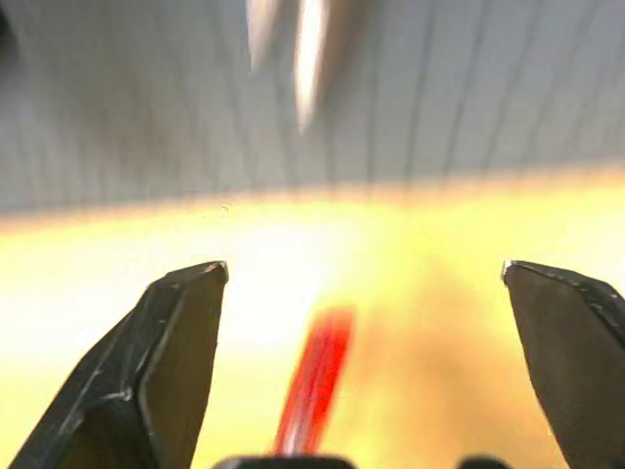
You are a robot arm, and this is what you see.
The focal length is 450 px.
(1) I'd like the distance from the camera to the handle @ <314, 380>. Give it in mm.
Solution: 231 mm.
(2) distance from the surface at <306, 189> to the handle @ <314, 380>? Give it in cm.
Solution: 11.3 cm.
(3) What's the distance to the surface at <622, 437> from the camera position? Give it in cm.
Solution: 6.4 cm.
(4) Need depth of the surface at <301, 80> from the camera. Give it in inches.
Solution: 8.5 in.
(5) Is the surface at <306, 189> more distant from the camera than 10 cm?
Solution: Yes.
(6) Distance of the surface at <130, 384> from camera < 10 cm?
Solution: Yes.
